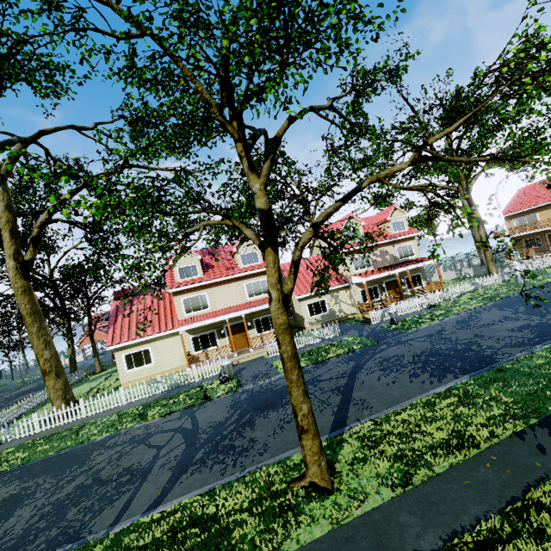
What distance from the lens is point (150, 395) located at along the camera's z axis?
16.9 meters

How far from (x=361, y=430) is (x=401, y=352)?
6994 millimetres

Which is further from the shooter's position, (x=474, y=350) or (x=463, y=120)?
(x=474, y=350)

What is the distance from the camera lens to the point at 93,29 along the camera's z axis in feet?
18.7

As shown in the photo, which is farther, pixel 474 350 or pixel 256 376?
pixel 256 376

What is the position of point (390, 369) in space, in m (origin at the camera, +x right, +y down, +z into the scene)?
(5.02, 4.12, 12.03)

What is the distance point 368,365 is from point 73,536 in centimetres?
1161

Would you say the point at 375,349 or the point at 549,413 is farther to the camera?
the point at 375,349

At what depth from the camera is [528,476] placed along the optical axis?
514 centimetres

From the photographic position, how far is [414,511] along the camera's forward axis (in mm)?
5016

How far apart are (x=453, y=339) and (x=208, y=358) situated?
53.2ft

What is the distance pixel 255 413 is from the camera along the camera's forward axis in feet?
36.3

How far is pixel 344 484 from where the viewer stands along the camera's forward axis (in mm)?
6129

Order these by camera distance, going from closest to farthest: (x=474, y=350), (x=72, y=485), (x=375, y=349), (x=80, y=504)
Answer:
(x=80, y=504) < (x=72, y=485) < (x=474, y=350) < (x=375, y=349)

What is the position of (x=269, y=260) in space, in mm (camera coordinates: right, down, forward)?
(-127, -342, 6254)

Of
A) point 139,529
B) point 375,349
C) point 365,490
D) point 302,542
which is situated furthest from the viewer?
point 375,349

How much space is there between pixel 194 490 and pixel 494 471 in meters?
7.05

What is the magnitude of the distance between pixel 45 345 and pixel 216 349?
10.4 metres

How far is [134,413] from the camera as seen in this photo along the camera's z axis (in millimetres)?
14508

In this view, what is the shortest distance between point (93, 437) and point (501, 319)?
70.4 ft

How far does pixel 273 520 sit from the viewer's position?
5617 mm

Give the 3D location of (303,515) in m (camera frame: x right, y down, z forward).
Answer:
(0.56, 4.80, 5.51)

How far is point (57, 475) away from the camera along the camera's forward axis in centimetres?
1007
